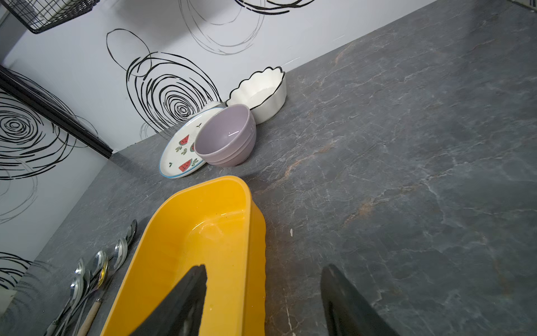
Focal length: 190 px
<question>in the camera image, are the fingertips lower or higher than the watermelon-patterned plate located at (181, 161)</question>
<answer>lower</answer>
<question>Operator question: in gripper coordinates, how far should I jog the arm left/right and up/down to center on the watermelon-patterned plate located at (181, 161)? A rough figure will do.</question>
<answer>0.19 meters left and 0.10 meters down</answer>
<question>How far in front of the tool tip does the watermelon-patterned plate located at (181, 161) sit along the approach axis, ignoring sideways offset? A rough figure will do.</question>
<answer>0.34 meters</answer>
